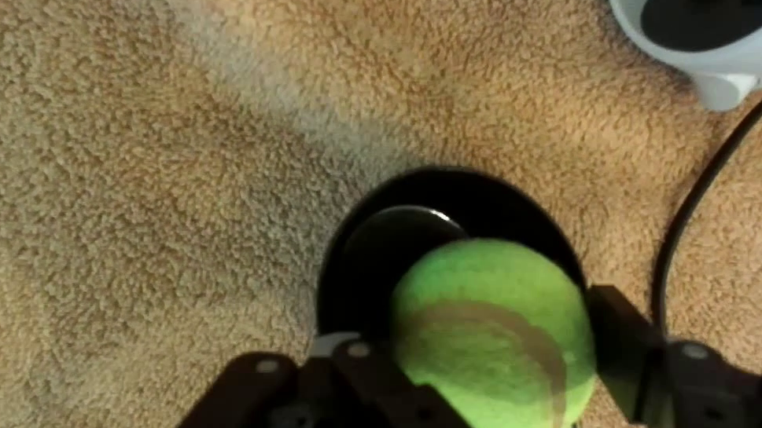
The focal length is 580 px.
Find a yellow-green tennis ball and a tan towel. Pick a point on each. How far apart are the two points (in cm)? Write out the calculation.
Yellow-green tennis ball: pixel (490, 321), depth ≈ 14.2 cm
Tan towel: pixel (141, 122), depth ≈ 18.4 cm
Difference in the image plane ≈ 11.9 cm
Depth difference = 18.4 - 14.2 = 4.2 cm
Straight-line distance = √(difference in the image plane² + depth difference²) = √(11.9² + 4.2²) = 12.6 cm
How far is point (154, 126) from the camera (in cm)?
18.4
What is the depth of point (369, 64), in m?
0.195
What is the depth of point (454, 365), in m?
0.141
